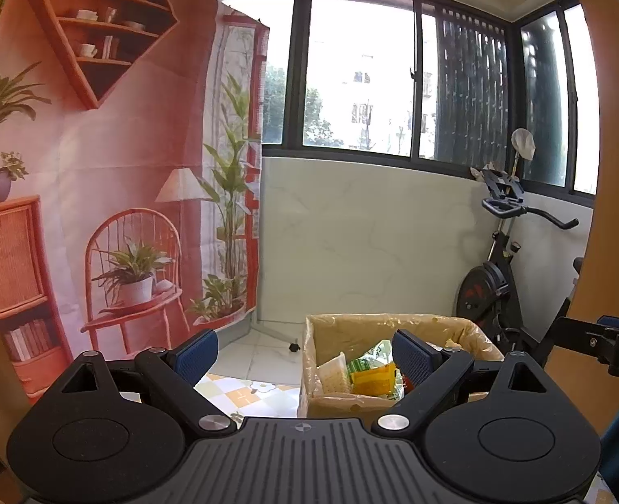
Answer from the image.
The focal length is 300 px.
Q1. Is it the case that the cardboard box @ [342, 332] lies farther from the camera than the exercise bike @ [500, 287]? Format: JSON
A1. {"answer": false}

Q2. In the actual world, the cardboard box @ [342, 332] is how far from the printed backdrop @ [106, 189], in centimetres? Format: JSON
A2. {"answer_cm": 79.4}

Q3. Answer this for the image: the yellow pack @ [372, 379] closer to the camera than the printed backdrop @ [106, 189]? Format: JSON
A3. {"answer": true}

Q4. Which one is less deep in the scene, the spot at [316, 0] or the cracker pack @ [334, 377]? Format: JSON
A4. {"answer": "cracker pack @ [334, 377]"}

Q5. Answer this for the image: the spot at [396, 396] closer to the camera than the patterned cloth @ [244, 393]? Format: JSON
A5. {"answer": true}

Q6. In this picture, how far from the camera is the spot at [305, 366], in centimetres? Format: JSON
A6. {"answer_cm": 35.2}

